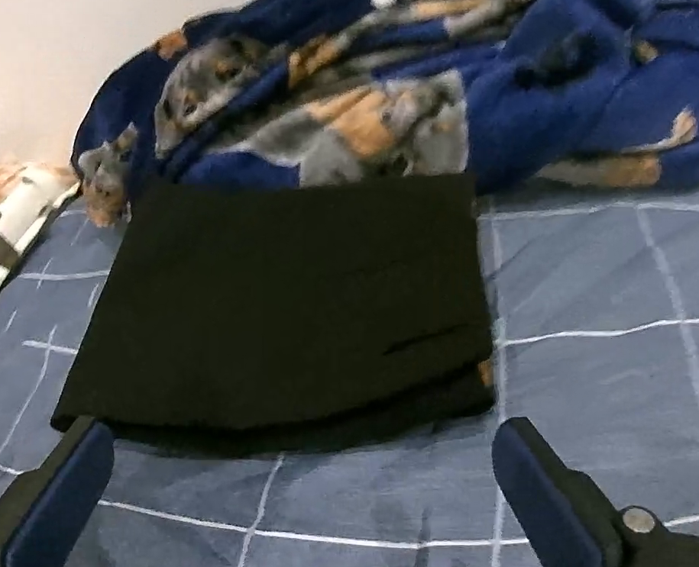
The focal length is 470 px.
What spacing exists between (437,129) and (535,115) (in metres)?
0.07

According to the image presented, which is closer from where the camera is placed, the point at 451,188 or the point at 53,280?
the point at 451,188

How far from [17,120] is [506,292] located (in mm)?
737

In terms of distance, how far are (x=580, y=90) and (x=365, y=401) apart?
26.7 cm

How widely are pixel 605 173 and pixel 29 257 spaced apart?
652 millimetres

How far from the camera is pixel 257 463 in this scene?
250mm

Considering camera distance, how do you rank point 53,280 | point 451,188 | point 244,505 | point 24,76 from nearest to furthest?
1. point 244,505
2. point 451,188
3. point 53,280
4. point 24,76

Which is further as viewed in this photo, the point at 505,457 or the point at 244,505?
the point at 244,505

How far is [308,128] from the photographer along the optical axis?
1.189ft

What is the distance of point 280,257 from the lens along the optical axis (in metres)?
0.32

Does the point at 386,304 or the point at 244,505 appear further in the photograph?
the point at 386,304

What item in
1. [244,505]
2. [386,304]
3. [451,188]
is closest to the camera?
[244,505]

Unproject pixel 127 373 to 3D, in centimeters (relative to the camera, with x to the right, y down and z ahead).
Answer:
(-14.8, 6.1, 28.9)

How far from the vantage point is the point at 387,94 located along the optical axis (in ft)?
1.13

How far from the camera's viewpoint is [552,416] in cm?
23.1

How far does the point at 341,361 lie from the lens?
0.847ft

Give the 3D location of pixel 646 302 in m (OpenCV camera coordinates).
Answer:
(0.195, 0.012, 0.263)

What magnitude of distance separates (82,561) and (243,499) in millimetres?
113

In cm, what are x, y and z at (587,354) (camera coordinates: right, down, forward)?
(14.1, 4.1, 25.1)

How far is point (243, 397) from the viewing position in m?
0.26

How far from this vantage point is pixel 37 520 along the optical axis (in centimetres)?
6.5

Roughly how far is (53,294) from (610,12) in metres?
0.59

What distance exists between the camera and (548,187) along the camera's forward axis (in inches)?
14.40
